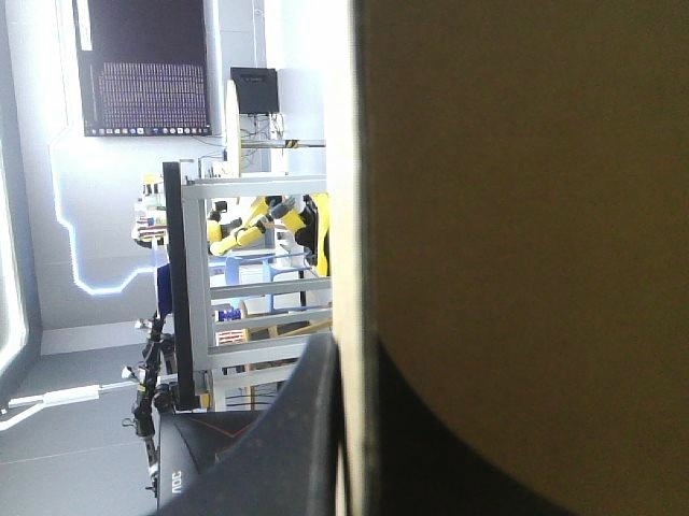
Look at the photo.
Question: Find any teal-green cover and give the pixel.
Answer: No teal-green cover in view, so I can't say.

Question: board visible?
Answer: yes

